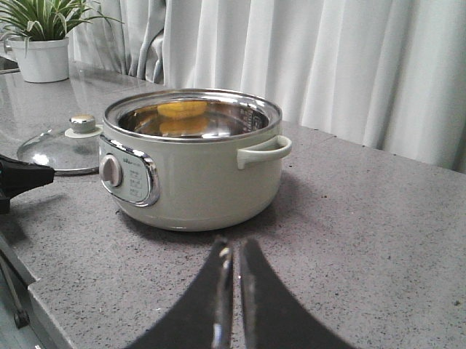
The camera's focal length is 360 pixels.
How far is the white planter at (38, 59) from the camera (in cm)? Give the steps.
True size ≈ 12.8 cm
Edge pixels: (38, 41), (38, 82)
Size in pixels = 82 - 41 = 41 px
Distance from the camera = focal length × true size / size in pixels = 360 × 12.8 / 41 = 112.4 cm
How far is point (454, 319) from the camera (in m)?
0.34
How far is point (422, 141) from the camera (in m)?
0.67
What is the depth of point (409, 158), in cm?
69.6
